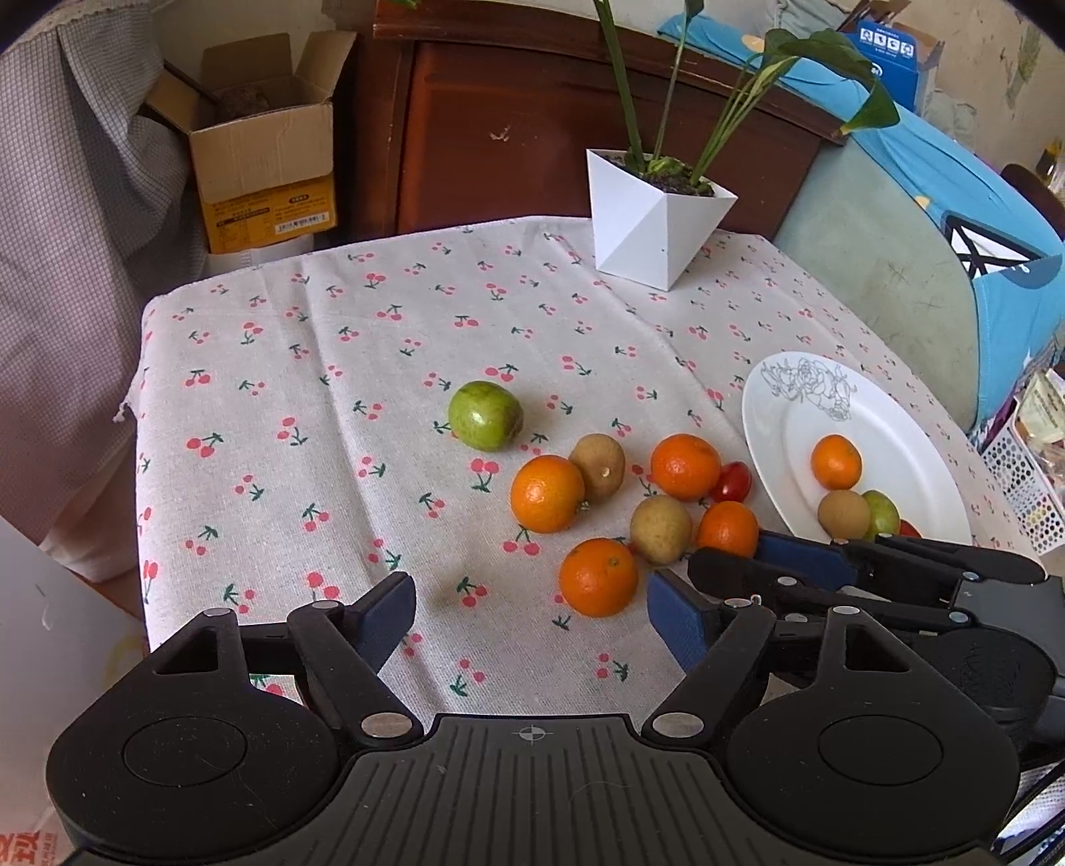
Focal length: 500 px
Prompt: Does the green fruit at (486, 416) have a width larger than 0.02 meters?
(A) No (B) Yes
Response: B

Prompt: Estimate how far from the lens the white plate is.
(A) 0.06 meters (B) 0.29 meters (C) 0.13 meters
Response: B

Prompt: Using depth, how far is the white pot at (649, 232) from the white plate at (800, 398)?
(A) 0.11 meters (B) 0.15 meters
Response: B

